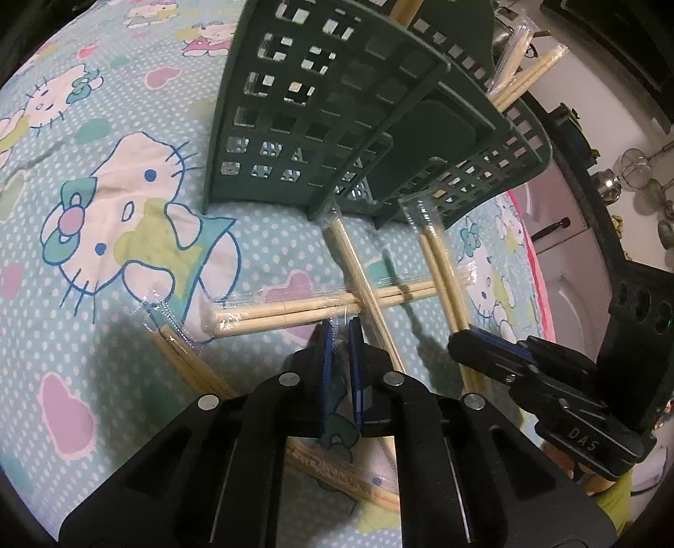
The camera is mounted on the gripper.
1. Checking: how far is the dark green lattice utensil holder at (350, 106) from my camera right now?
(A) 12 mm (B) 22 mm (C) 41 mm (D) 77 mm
D
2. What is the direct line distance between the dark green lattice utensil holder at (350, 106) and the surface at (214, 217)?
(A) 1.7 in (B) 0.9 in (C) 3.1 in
C
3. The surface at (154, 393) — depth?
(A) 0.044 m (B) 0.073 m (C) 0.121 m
B
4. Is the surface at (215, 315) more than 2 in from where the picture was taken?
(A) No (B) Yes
B
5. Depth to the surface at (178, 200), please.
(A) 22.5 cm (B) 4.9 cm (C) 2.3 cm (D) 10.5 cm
D
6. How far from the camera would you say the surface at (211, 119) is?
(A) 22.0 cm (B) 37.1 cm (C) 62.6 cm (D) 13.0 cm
D
